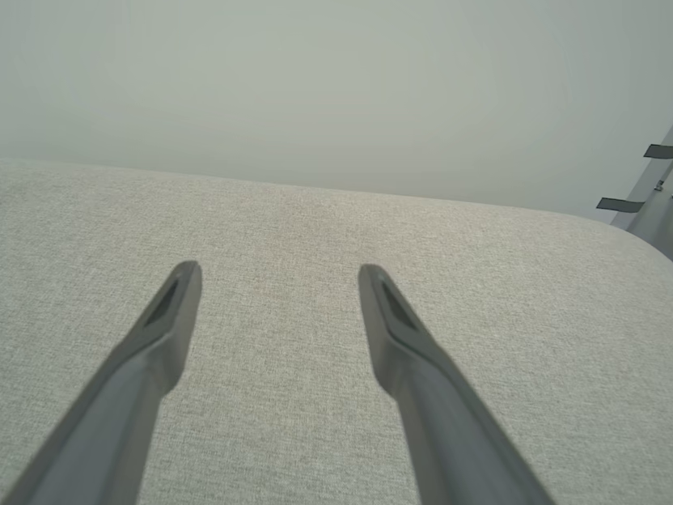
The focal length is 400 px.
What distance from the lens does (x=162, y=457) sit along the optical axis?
0.197m

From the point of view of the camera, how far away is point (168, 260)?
1.011ft

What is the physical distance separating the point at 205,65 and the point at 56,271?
1.378 feet

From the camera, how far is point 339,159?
65.9cm

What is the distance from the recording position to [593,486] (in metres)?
0.235

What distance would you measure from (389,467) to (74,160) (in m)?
0.751

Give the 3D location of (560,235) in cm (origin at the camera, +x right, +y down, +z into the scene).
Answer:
(22.6, -1.8, 44.7)

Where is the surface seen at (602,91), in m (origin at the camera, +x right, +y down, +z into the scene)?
(0.361, -0.221, 0.593)

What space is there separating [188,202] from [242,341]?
0.191m

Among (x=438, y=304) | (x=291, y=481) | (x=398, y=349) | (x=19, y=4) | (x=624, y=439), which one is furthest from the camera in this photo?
(x=19, y=4)

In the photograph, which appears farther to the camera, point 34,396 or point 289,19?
point 289,19

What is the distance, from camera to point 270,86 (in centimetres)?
58.7

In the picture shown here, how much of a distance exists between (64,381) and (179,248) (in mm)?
139

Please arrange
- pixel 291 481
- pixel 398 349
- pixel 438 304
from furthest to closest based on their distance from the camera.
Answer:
pixel 438 304 → pixel 291 481 → pixel 398 349

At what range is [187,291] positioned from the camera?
0.092 meters

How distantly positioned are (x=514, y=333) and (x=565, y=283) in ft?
0.312

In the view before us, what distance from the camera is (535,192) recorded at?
692 millimetres

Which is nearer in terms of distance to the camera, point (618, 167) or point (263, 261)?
point (263, 261)

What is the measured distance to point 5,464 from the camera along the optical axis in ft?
0.581

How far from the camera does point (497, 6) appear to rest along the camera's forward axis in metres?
0.525

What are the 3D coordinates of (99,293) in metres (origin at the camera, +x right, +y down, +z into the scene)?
(-0.174, 0.031, 0.268)

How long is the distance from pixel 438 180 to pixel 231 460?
571 mm

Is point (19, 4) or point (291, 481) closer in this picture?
point (291, 481)
